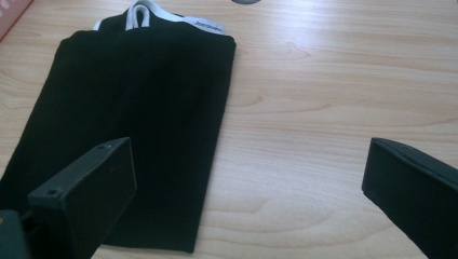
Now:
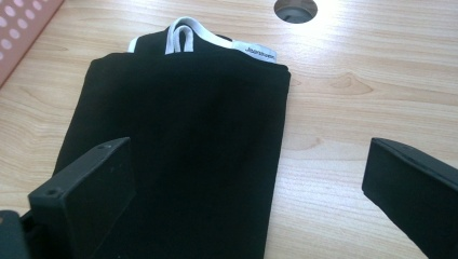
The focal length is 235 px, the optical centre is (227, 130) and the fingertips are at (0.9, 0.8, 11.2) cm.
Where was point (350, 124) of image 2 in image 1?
[288, 84]
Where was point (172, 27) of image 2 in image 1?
[131, 7]
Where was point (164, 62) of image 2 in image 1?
[123, 36]
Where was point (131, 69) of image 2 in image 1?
[94, 44]
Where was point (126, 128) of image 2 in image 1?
[89, 93]
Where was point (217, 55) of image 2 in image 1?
[169, 28]
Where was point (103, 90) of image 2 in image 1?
[69, 63]
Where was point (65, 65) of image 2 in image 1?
[37, 48]
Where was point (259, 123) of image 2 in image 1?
[206, 84]
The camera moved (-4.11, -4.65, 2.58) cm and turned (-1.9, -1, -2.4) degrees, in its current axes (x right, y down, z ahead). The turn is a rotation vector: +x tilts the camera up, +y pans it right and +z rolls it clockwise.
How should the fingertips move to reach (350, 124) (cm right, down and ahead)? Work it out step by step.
In image 1: (288, 84)
Lens distortion: small
Corrected for the turn = (288, 84) rotated by (1.9, 1, 2.4) degrees = (295, 78)
Shift in x = 295 − 350 = -55 px
Pixels from centre = 295 − 227 = 68 px
Depth = (focal length × move right − pixels from centre × move ahead) ÷ shift = (235 × (-4.11) − 68 × 2.58) ÷ (-55) = (-965.85 − 175.44) ÷ (-55) = -1141.29 ÷ (-55) = 20.8 cm
Right of the camera = (x − centre x) × depth ÷ focal length = (350 − 227) × 20.8 ÷ 235 = 10.9 cm
Down from the camera = (y − centre y) × depth ÷ focal length = (124 − 130) × 20.8 ÷ 235 = -0.5 cm
From the fingertips = (right, down, depth) − fingertips = (10.9, -0.5, 20.8) − (0.9, 0.8, 11.2) = (10.0, -1.3, 9.6) cm
Between the fingers? no
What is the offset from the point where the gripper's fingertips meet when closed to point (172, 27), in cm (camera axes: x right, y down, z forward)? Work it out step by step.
In image 1: (131, 7)
Lens distortion: small
Corrected for the turn = (131, 7) rotated by (1.9, 1, 2.4) degrees = (139, -6)
Shift in x = 139 − 172 = -33 px
Pixels from centre = 139 − 227 = -88 px
Depth = (focal length × move right − pixels from centre × move ahead) ÷ shift = (235 × (-4.11) − (-88) × 2.58) ÷ (-33) = (-965.85 − (-227.04)) ÷ (-33) = -738.81 ÷ (-33) = 22.4 cm
Right of the camera = (x − centre x) × depth ÷ focal length = (172 − 227) × 22.4 ÷ 235 = -5.2 cm
Down from the camera = (y − centre y) × depth ÷ focal length = (27 − 130) × 22.4 ÷ 235 = -9.8 cm
From the fingertips = (right, down, depth) − fingertips = (-5.2, -9.8, 22.4) − (0.9, 0.8, 11.2) = (-6.1, -10.6, 11.2) cm
Between the fingers? no
